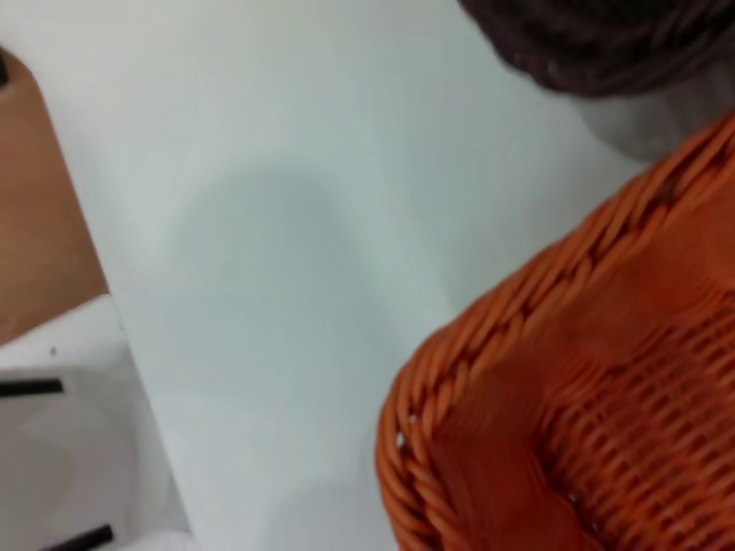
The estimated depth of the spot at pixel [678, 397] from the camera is 218 millimetres.
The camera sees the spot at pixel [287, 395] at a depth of 271 millimetres.
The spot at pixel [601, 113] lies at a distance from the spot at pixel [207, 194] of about 158 millimetres.
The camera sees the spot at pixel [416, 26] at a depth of 279 millimetres.
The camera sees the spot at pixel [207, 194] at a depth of 289 millimetres.
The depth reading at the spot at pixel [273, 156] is 285 millimetres.
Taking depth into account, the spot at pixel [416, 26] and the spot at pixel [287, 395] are 155 millimetres apart.
